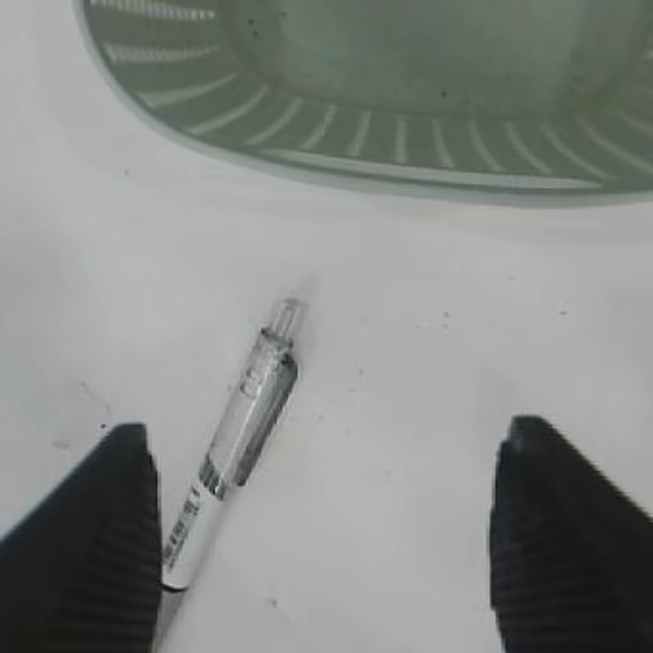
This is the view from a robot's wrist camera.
- Estimate how much forward motion is left before the fingertips come level with the pen at (271, 371). [centimeters] Return JSON.
- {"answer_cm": 13.9}
- The pen at (271, 371), left of the hand or right of it? Return JSON.
- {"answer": "left"}
